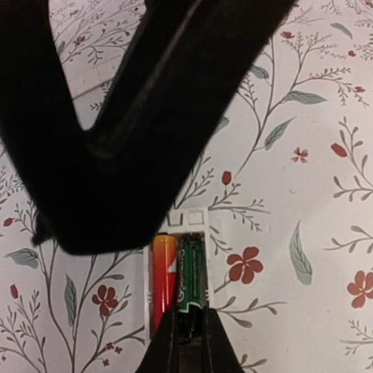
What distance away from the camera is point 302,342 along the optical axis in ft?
0.339

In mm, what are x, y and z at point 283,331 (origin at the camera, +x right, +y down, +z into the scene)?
(45, 68, 107)

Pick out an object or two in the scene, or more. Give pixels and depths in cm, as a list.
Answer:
- white remote control (183, 222): 12.1 cm
- red-and-orange battery (163, 270): 10.7 cm
- black battery (191, 285): 9.6 cm

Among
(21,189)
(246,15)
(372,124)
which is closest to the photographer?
(246,15)

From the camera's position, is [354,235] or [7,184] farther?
[7,184]

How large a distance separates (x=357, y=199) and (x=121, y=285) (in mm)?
134

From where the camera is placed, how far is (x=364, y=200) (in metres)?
0.126

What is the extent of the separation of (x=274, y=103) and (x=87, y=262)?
0.149m

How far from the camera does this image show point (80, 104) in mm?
193

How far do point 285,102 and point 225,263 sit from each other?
0.109 m

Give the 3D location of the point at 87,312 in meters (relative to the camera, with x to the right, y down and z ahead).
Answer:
(-0.053, 0.067, 0.126)

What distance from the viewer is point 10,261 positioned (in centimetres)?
14.6

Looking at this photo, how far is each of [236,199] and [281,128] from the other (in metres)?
0.054

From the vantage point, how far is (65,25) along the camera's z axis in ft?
0.877

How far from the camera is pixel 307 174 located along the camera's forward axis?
0.452ft

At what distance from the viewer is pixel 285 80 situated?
17.0 centimetres

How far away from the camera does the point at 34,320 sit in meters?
0.127

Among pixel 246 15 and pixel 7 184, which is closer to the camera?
pixel 246 15
